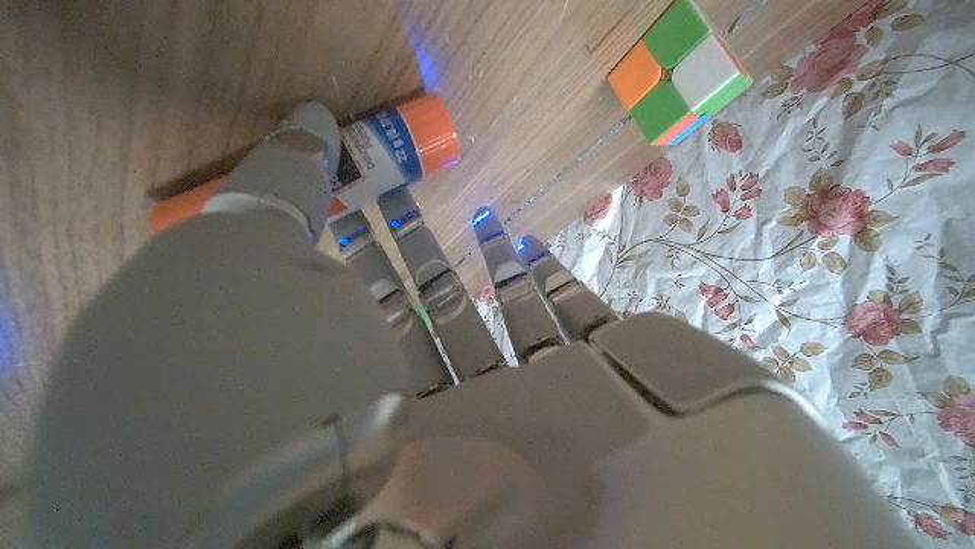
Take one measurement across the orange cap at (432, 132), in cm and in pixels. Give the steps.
True size ~ 1.6 cm
Opposite edges: (415, 140), (453, 125)
Apparent size = sqrt((453 - 415)**2 + (140 - 125)**2) = 41 px
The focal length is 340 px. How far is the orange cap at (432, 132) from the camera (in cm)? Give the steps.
Distance from the camera = focal length * true size / apparent size = 340 * 1.6 / 41 = 13.3 cm
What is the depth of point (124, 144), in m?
0.097
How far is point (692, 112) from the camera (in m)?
0.185
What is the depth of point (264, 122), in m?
0.114
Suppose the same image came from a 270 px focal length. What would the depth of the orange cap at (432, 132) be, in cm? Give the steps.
Distance from the camera = focal length * true size / apparent size = 270 * 1.6 / 41 = 10.5 cm
